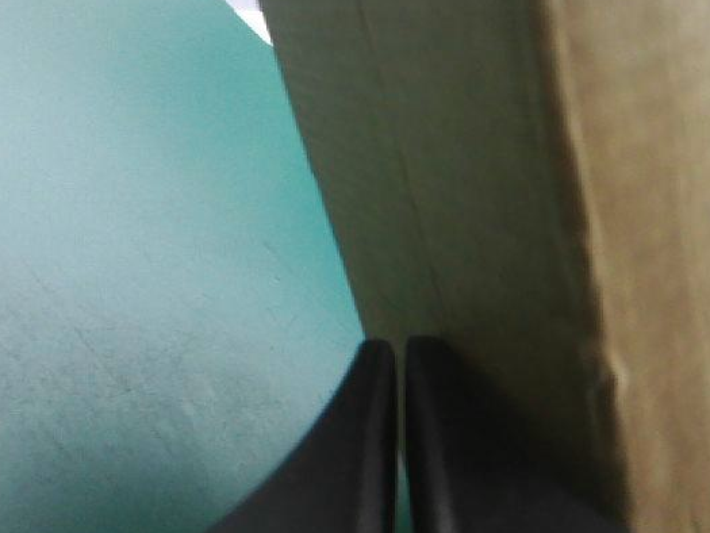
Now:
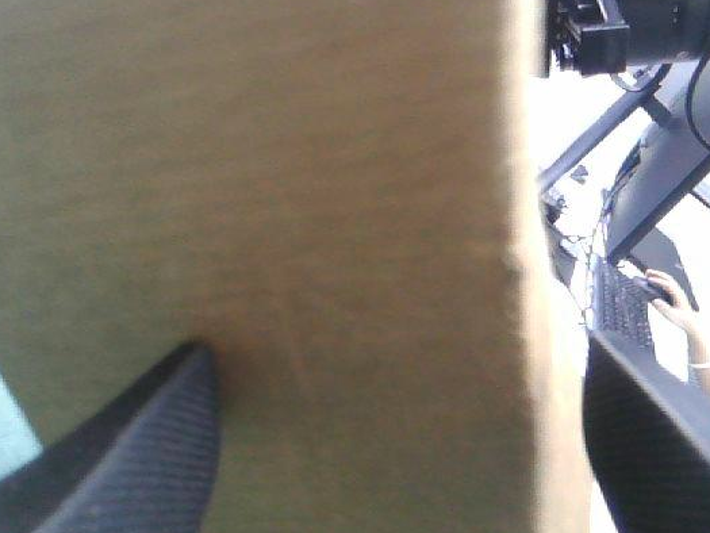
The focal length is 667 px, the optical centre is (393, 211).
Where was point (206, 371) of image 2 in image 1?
on the gripper
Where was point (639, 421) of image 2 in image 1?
on the gripper
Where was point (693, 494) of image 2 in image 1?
on the gripper
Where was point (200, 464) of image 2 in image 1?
on the gripper
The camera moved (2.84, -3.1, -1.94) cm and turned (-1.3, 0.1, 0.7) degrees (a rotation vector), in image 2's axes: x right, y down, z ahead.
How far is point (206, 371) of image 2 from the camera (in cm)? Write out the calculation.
Same point in image 1: it moves with the camera, so can't triangulate
Depth ≈ 11.1 cm
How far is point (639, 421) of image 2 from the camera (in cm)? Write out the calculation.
Same point in image 1: it moves with the camera, so can't triangulate
Depth ≈ 9.6 cm
